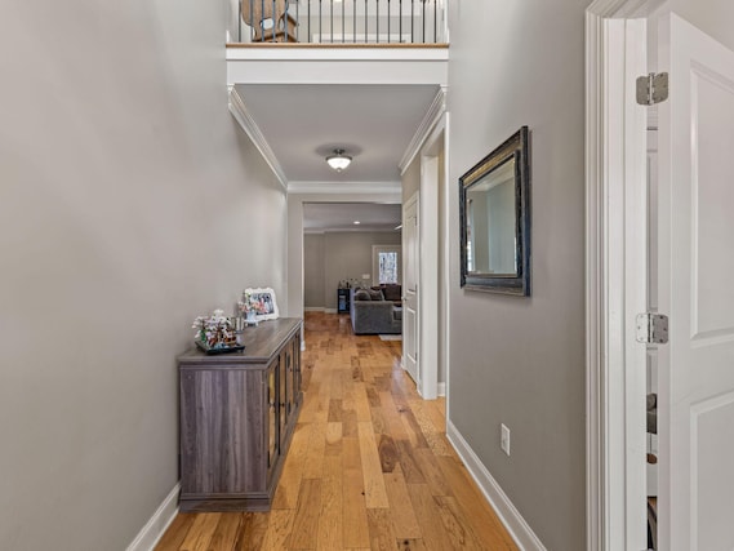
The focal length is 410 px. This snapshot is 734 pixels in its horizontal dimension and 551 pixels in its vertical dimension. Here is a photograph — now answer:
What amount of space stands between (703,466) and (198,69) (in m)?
2.89

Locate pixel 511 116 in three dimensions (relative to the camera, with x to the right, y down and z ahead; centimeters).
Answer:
(66, -73, 193)

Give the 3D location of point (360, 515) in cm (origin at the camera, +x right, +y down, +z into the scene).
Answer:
(-3, 118, 203)

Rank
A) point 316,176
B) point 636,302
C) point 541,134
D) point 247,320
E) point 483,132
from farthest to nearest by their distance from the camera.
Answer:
1. point 316,176
2. point 247,320
3. point 483,132
4. point 541,134
5. point 636,302

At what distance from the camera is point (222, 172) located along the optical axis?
2.79 meters

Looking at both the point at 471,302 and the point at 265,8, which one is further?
the point at 265,8

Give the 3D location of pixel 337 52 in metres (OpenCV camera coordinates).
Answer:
(-0.21, -1.53, 2.83)

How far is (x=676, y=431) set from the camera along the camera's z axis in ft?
4.17

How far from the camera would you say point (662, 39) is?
4.10ft

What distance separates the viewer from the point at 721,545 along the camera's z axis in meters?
1.41

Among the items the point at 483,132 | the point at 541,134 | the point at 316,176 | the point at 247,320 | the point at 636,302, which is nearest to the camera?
the point at 636,302

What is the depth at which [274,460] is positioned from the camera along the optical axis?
2295 millimetres

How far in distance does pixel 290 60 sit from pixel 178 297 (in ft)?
6.00

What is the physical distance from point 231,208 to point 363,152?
1958mm

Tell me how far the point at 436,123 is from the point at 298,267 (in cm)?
353

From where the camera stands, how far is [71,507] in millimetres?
1241

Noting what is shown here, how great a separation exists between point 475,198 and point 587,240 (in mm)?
1077

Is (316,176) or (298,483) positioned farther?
(316,176)

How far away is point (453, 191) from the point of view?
2.84m

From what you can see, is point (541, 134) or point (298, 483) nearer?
point (541, 134)

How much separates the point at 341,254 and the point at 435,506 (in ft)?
35.5

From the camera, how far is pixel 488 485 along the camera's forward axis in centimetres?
221

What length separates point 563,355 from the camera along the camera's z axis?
151 cm
